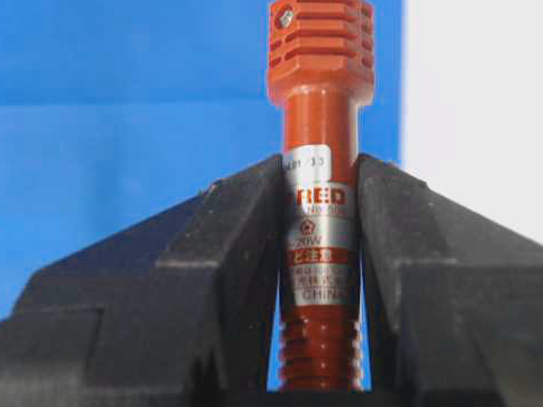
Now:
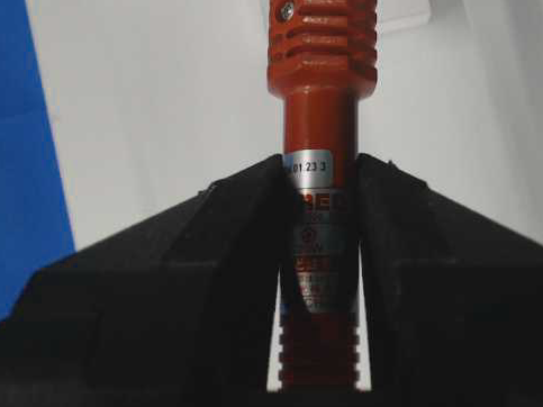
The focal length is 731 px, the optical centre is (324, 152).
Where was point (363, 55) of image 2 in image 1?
moved
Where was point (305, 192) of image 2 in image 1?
moved
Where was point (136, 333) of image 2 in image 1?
on the gripper
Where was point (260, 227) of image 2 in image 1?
on the gripper
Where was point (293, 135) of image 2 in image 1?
moved
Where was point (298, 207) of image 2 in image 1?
moved
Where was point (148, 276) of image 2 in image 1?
on the gripper
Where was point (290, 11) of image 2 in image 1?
moved
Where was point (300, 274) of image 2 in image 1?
moved
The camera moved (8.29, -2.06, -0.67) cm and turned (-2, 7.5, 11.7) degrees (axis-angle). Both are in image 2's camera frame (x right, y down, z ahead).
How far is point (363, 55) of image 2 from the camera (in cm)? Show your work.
In image 1: it moved, so can't triangulate
Depth ≈ 15.3 cm
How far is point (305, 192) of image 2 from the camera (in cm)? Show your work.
In image 1: it moved, so can't triangulate
Depth ≈ 14.7 cm
